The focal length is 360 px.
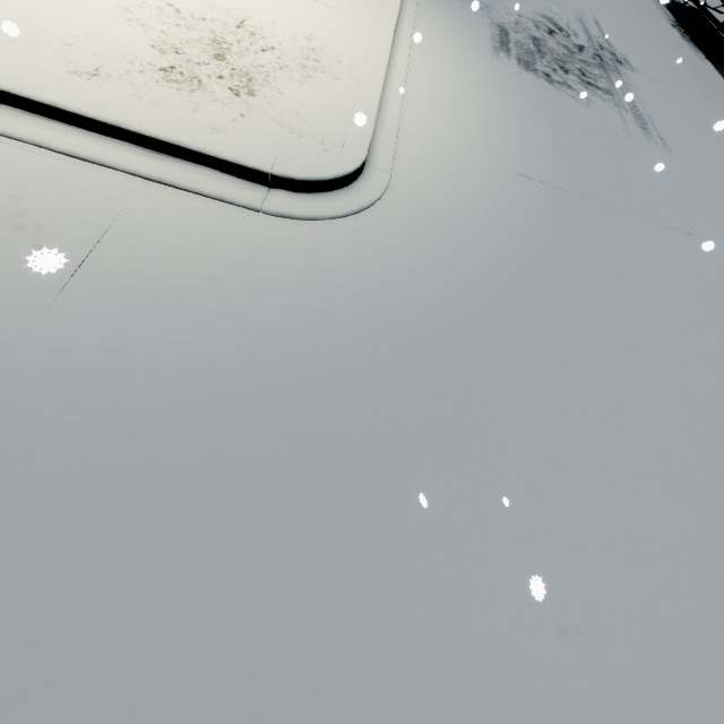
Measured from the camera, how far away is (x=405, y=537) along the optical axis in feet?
9.59

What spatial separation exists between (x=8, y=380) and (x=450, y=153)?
6.34 metres

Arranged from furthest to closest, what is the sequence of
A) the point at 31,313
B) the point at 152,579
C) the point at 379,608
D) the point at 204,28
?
the point at 204,28, the point at 31,313, the point at 379,608, the point at 152,579

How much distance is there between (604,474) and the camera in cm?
368

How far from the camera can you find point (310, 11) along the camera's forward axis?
656cm

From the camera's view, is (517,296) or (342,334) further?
(517,296)

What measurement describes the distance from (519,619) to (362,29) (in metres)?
9.21

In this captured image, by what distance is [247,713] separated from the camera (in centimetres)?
221

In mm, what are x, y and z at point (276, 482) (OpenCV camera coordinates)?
(-676, 954, 2867)

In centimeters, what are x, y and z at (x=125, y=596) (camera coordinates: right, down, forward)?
(-152, 150, 232)

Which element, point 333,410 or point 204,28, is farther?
point 204,28

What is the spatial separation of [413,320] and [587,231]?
3.94 m

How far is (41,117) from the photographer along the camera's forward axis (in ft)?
13.1

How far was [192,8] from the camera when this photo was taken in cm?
557

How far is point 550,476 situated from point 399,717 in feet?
7.53

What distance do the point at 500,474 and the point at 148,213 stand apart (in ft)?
14.6

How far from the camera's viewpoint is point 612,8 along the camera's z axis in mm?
14289

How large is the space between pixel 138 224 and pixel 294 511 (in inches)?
129

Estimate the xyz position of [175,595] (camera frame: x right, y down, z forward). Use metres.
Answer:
(-1.22, 1.54, 2.38)

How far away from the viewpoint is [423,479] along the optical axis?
3.18m

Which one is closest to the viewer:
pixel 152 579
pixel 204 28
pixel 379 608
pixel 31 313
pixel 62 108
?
pixel 152 579

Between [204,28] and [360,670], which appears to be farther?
[204,28]

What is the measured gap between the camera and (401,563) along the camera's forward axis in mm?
2822
